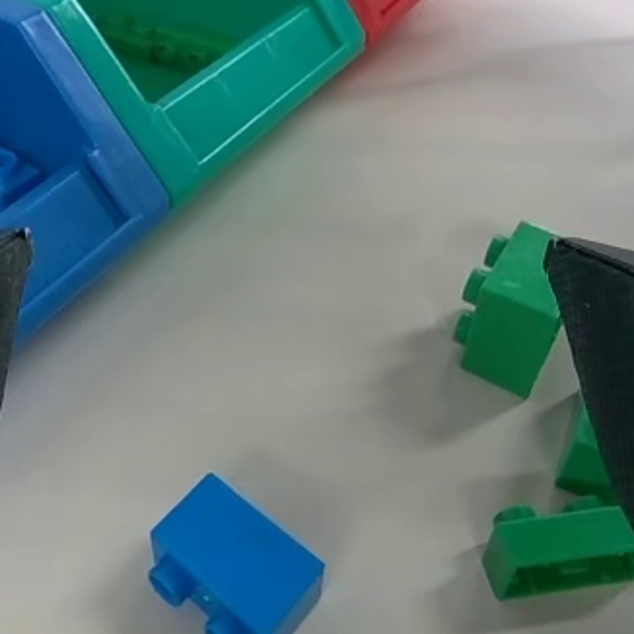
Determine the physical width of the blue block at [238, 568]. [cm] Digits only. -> 2.1
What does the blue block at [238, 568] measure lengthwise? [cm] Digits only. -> 3.3
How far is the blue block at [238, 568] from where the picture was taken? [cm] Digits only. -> 15.1
